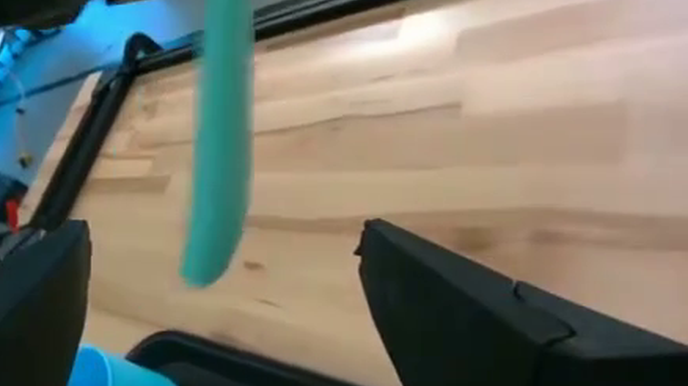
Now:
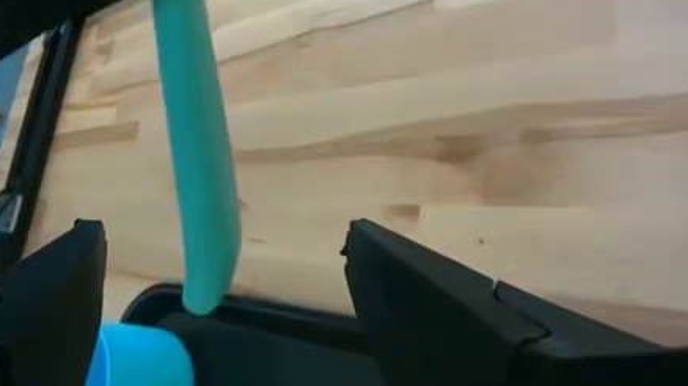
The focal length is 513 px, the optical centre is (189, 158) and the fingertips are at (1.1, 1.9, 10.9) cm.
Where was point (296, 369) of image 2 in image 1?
out of view
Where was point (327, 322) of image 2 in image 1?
out of view
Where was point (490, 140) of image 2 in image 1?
[502, 236]
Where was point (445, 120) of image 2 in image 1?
[459, 212]
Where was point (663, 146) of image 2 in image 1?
[664, 262]
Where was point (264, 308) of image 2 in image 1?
[264, 365]
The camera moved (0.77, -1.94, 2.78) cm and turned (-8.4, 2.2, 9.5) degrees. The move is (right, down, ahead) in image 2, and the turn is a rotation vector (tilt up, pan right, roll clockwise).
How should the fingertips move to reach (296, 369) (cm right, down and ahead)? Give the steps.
Match in image 1: out of view, so can't triangulate
Estimated depth ≈ 33.8 cm
Right of the camera = (x − centre x) × depth ÷ focal length = (296 − 189) × 33.8 ÷ 513 = 7.0 cm
Down from the camera = (y − centre y) × depth ÷ focal length = (369 − 158) × 33.8 ÷ 513 = 13.9 cm
From the fingertips = (right, down, depth) − fingertips = (7.0, 13.9, 33.8) − (1.1, 1.9, 10.9) = (5.9, 12.0, 22.9) cm
If I closed now, would that point be between the fingertips? no
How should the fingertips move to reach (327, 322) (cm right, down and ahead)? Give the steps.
Match in image 1: out of view, so can't triangulate
Estimated depth ≈ 31.6 cm
Right of the camera = (x − centre x) × depth ÷ focal length = (327 − 189) × 31.6 ÷ 513 = 8.5 cm
Down from the camera = (y − centre y) × depth ÷ focal length = (322 − 158) × 31.6 ÷ 513 = 10.1 cm
From the fingertips = (right, down, depth) − fingertips = (8.5, 10.1, 31.6) − (1.1, 1.9, 10.9) = (7.4, 8.2, 20.7) cm
If I closed now, would that point be between the fingertips? no
